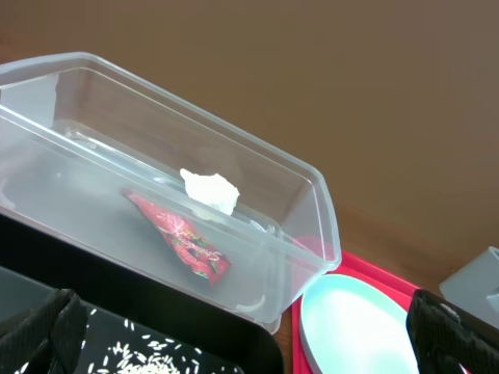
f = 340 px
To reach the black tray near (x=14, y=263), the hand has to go left.
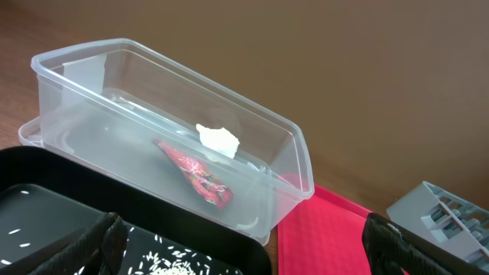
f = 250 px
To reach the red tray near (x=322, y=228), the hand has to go right.
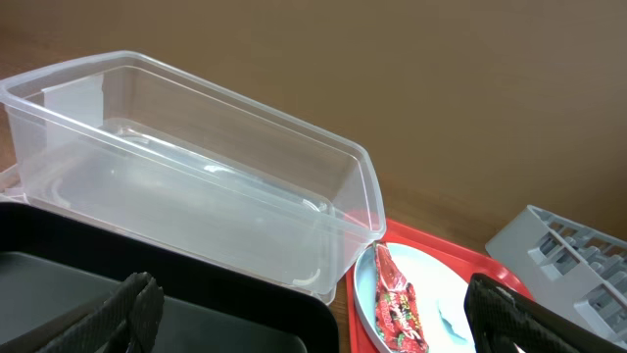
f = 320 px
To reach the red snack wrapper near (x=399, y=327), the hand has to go right.
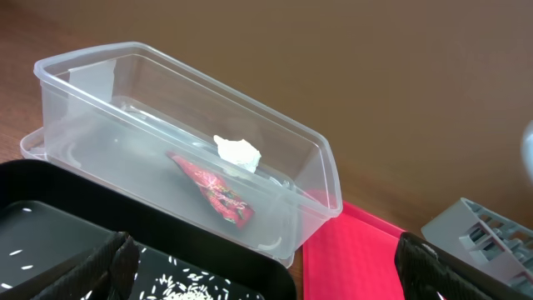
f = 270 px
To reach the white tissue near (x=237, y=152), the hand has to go left.
